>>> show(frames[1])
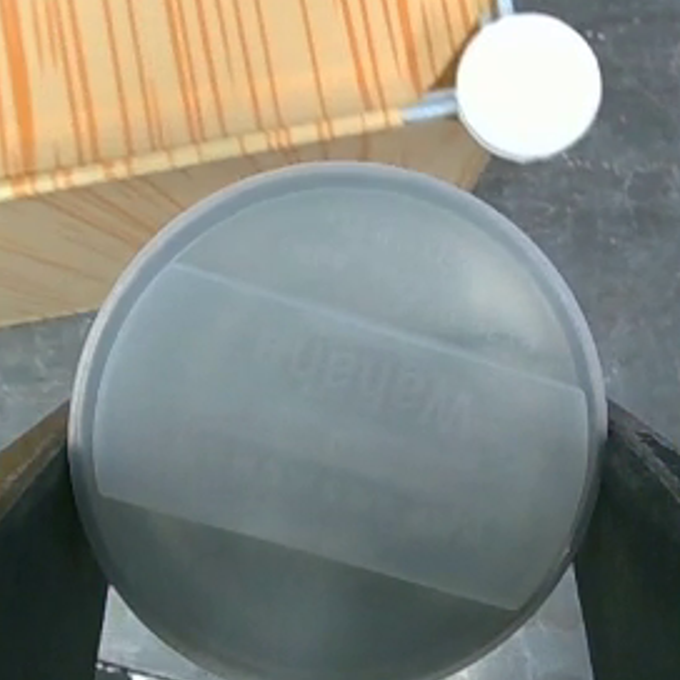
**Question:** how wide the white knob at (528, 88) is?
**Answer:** approx. 3.6 centimeters

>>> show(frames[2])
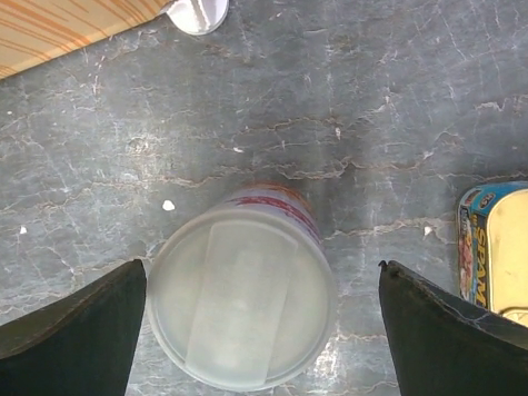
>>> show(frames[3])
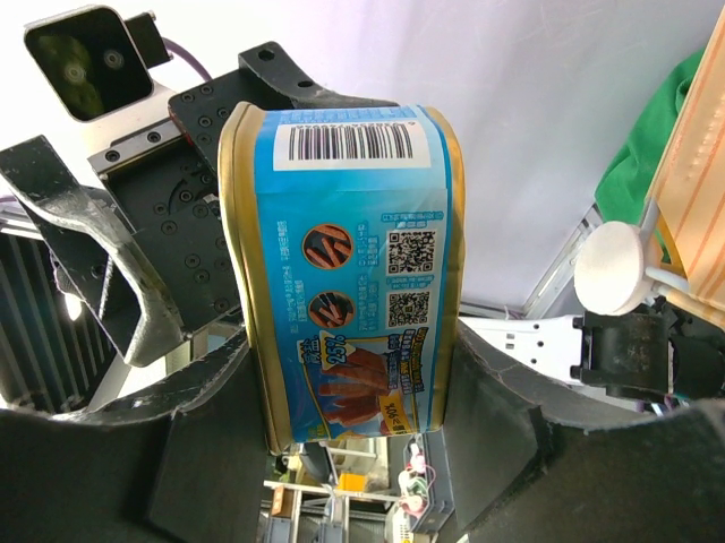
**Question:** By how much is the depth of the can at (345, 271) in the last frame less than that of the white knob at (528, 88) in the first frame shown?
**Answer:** 14.3 centimeters

